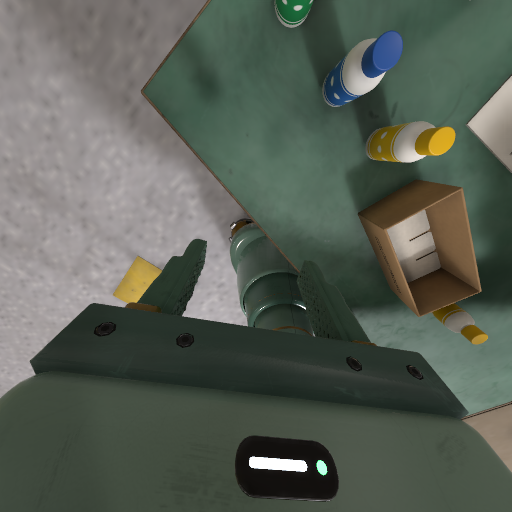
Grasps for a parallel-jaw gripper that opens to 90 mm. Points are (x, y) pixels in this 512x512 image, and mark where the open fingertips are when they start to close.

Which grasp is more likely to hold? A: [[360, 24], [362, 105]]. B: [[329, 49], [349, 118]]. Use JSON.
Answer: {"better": "A", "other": "slips"}

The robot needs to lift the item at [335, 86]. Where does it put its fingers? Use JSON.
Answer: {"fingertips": [[352, 31], [374, 101]]}

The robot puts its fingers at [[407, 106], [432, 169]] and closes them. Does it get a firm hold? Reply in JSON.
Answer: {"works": true}

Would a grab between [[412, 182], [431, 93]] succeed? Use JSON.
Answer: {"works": true}

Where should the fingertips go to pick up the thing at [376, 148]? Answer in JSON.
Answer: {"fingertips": [[405, 172], [423, 108]]}

